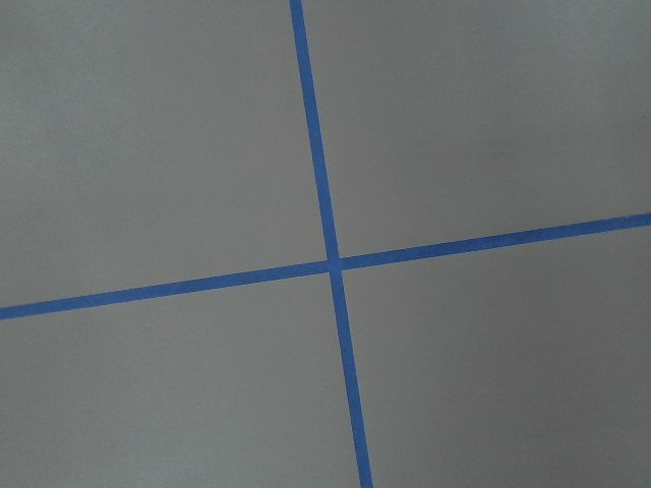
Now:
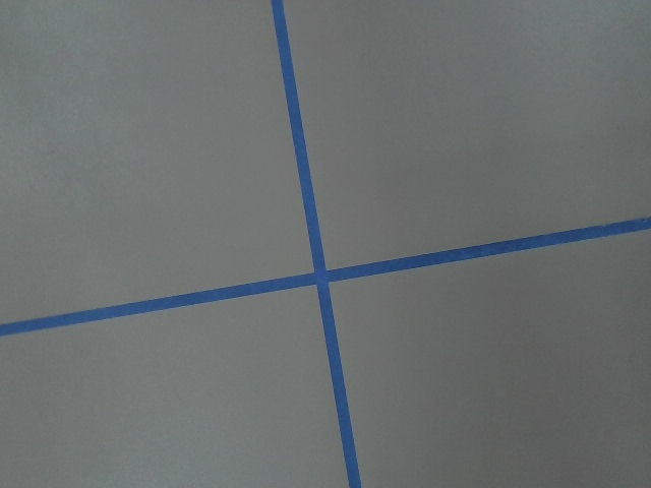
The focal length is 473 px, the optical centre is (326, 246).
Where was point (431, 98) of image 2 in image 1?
[451, 82]
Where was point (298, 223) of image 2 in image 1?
[311, 209]
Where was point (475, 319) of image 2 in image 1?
[491, 311]
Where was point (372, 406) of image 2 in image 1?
[384, 397]
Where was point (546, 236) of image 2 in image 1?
[566, 227]
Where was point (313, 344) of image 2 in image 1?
[325, 333]
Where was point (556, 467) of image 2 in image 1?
[570, 462]
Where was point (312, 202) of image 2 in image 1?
[326, 188]
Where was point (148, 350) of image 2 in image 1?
[154, 336]
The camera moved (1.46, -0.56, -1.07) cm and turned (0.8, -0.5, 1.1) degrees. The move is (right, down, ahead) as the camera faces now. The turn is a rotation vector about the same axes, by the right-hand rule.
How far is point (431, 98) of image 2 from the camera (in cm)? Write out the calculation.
Same point in image 1: (451, 82)
Lens distortion: small
Without the rotation = (451, 82) rotated by (-0.8, 0.5, -1.1) degrees = (452, 87)
Parallax in x = 452 - 431 = 21 px
Pixels from centre = 452 - 326 = 126 px
Depth = (focal length * move right - pixels from centre * move ahead) / parallax = (473 * 1.46 - 126 * (-1.07)) / 21 = (690.58 - (-134.82)) / 21 = 825.4 / 21 = 39.3 cm
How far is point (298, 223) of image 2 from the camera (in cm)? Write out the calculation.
Same point in image 1: (311, 209)
Lens distortion: small
Without the rotation = (311, 209) rotated by (-0.8, 0.5, -1.1) degrees = (315, 216)
Parallax in x = 315 - 298 = 17 px
Pixels from centre = 315 - 326 = -11 px
Depth = (focal length * move right - pixels from centre * move ahead) / parallax = (473 * 1.46 - (-11) * (-1.07)) / 17 = (690.58 - 11.77) / 17 = 678.81 / 17 = 39.9 cm
